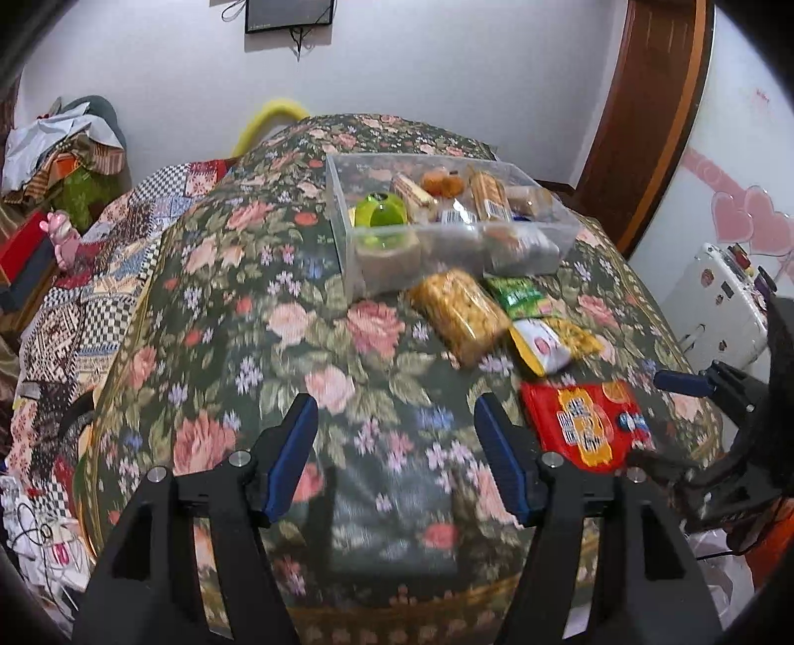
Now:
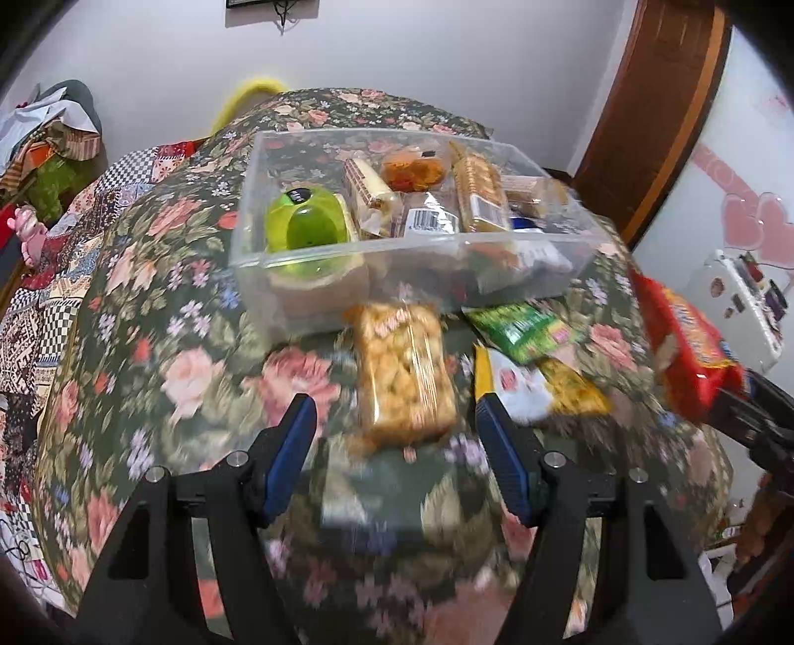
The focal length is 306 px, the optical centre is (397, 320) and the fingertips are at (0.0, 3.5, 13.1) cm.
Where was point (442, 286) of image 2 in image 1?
[467, 262]
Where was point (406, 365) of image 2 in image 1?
[467, 303]
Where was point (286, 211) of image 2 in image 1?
[371, 205]
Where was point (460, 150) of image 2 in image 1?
[475, 169]
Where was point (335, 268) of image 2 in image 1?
[401, 243]
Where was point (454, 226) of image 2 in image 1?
[474, 221]
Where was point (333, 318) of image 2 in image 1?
[395, 281]
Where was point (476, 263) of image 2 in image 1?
[490, 245]
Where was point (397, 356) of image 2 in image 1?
[461, 298]
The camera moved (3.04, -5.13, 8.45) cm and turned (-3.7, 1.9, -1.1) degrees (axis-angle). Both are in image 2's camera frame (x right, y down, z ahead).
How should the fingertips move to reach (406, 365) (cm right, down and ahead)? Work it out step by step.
Same point in image 1: (467, 303)
Lens distortion: small
Without the rotation = (467, 303) rotated by (3.7, -1.9, 1.1) degrees = (457, 285)
Parallax in y = 285 - 365 = -80 px
Pixels from centre = 285 - 320 = -35 px
Depth = (focal length * move down - pixels from centre * move ahead) / parallax = (306 * (-5.13) - (-35) * 8.45) / (-80) = (-1569.78 - (-295.75)) / (-80) = -1274.03 / (-80) = 15.9 cm
Right of the camera = (x - centre x) * depth / focal length = (406 - 397) * 15.9 / 306 = 0.5 cm
Down from the camera = (y - centre y) * depth / focal length = (365 - 320) * 15.9 / 306 = 2.3 cm
Offset = (right, down, depth) - fingertips = (0.5, 2.3, 15.9) - (0.0, 3.5, 13.1) = (0.5, -1.2, 2.8) cm
Between the fingers? no
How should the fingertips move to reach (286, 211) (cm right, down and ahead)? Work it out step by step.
Same point in image 1: (371, 205)
Lens distortion: too large to triangulate
Depth ≈ 13.9 cm
Right of the camera ≈ -5.6 cm
Down from the camera ≈ -5.5 cm
Offset = (right, down, depth) - fingertips = (-5.6, -5.5, 13.9) - (0.0, 3.5, 13.1) = (-5.6, -9.0, 0.8) cm
Between the fingers? no
